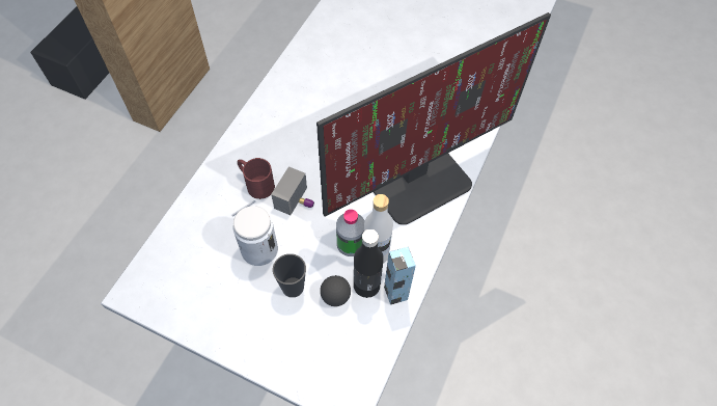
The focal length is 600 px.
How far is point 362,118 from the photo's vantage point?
1108 mm

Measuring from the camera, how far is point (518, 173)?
8.077 ft

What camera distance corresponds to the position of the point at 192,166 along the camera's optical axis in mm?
2457

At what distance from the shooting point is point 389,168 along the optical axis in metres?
1.317

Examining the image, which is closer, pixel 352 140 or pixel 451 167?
pixel 352 140

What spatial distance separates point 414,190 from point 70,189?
1.624 meters

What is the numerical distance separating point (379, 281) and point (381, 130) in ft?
1.055

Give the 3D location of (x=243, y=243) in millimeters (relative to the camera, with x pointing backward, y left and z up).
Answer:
(-1248, 243, -85)

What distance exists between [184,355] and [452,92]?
1.375 m

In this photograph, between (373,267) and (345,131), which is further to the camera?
(373,267)

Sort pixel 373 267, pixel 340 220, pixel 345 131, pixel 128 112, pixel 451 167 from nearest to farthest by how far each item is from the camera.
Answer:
pixel 345 131, pixel 373 267, pixel 340 220, pixel 451 167, pixel 128 112

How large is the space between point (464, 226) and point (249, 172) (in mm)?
1137

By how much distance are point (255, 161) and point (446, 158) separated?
46.9 centimetres

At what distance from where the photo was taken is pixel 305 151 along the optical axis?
1.508 metres

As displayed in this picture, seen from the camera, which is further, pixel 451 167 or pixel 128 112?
pixel 128 112

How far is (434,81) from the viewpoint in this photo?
1.146 metres

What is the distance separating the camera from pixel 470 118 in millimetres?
1347

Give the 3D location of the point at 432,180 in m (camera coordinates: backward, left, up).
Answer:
(-1.456, -0.178, 0.055)

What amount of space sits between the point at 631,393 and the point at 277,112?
4.869ft

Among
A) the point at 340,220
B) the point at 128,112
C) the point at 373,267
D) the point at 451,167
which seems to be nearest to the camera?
the point at 373,267

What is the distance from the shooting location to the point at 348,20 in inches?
69.04

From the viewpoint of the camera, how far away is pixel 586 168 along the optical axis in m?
2.480

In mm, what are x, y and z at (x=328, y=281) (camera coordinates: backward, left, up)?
(-1256, 64, -167)
